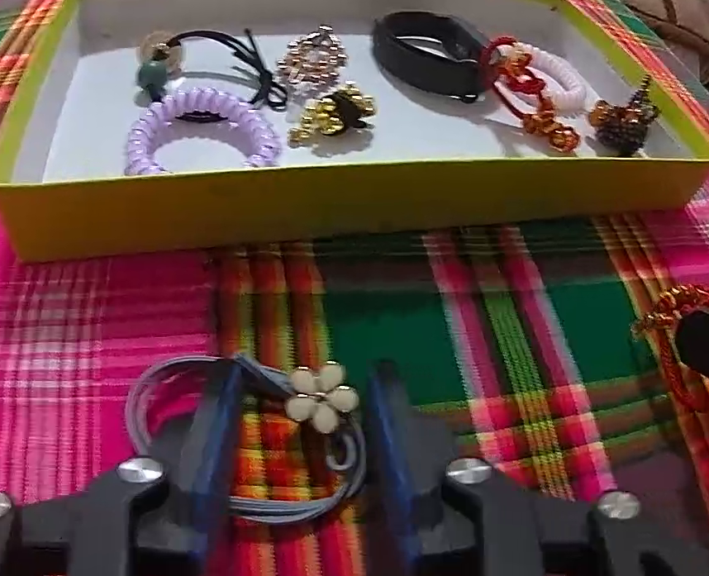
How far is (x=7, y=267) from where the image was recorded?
0.132 metres

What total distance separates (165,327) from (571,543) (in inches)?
4.40

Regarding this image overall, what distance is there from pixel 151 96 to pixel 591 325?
185 mm

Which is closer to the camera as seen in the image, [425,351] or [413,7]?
[425,351]

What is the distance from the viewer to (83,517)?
0.063 m

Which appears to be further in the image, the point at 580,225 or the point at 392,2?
the point at 392,2

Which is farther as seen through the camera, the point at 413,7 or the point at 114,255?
the point at 413,7

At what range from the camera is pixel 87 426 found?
0.113m

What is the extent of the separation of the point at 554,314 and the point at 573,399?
0.098 feet

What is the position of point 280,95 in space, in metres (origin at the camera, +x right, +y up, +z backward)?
(-0.029, 0.078, -0.194)

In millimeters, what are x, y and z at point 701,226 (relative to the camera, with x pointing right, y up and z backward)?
(168, 25, -202)

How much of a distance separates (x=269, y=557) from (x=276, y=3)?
23.6cm

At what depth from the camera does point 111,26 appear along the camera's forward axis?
0.202 metres

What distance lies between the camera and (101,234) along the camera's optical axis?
0.130m

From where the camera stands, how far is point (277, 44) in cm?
21.8

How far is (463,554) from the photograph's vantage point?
70 mm

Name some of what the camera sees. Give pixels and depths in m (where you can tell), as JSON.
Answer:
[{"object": "red knotted cord", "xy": [521, 95]}, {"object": "purple coil bracelet", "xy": [202, 140]}, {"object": "pale pink coil bracelet", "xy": [562, 78]}, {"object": "green bead", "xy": [154, 75], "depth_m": 0.179}, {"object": "black band", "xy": [425, 54]}, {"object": "dark beaded charm", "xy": [628, 120], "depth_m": 0.199}]

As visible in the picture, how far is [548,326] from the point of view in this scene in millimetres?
155
